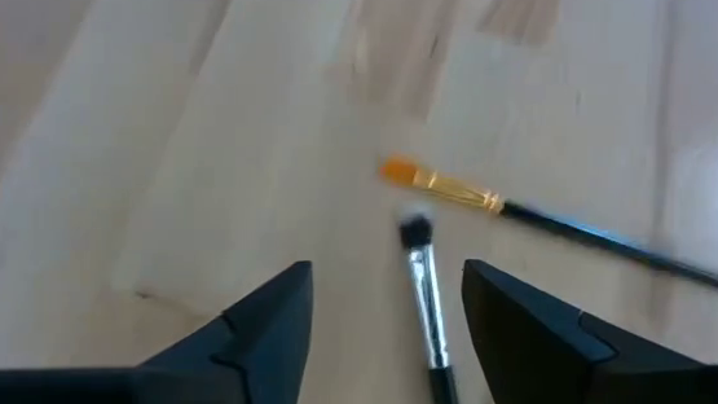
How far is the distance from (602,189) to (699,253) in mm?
47

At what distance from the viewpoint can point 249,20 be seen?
166 mm

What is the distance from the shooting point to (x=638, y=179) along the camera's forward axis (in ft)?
0.568

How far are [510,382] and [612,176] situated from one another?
12.5 centimetres

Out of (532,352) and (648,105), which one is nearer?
(532,352)

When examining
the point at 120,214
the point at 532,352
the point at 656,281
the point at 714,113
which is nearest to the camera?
the point at 532,352

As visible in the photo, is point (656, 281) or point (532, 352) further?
point (656, 281)

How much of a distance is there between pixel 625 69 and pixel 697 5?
0.190 ft

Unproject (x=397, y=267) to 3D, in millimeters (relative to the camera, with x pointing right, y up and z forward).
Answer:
(14, -23, 150)

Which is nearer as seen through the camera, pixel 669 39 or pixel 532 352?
pixel 532 352

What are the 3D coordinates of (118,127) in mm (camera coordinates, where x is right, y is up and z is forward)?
(-85, 26, 148)

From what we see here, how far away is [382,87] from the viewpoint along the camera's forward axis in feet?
0.547

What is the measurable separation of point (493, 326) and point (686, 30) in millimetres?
196

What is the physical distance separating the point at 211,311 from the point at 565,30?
0.186 meters

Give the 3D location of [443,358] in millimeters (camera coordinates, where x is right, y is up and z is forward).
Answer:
(29, -54, 144)

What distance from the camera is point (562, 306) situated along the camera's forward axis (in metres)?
0.078

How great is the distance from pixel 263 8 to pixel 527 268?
144 millimetres

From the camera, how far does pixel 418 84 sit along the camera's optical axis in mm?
169

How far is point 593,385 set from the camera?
5.8 centimetres

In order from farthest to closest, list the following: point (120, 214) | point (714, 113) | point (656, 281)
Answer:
point (714, 113), point (656, 281), point (120, 214)

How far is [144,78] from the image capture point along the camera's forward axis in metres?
0.154

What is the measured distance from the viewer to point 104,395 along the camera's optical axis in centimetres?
3.5

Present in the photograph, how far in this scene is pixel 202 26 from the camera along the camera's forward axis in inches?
6.39
